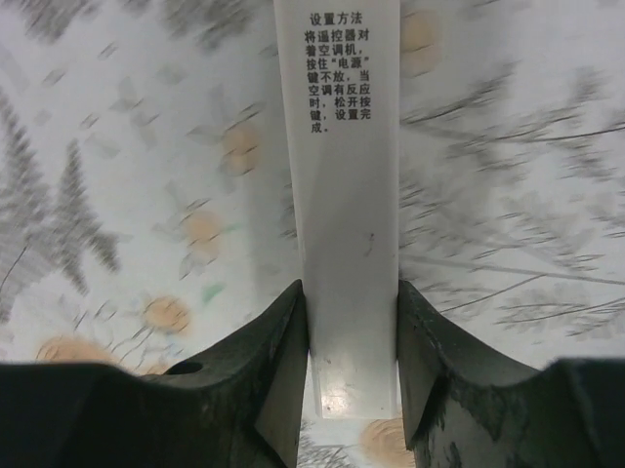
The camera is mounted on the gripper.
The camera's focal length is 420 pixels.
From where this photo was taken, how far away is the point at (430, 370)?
7.8 cm
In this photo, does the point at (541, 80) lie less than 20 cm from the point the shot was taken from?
yes
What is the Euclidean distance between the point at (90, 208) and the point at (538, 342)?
17.2 cm
